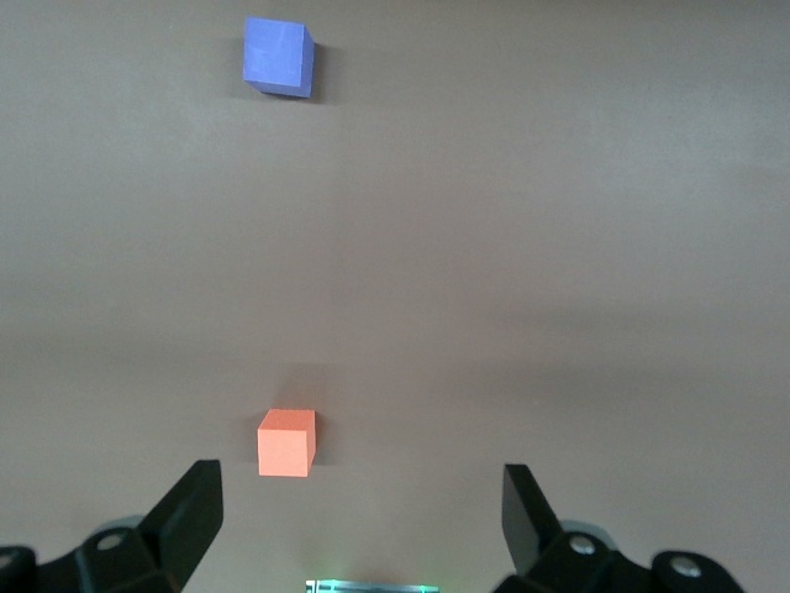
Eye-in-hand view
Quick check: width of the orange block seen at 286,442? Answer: 7.4 cm
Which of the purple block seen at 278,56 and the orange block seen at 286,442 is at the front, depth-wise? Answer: the purple block
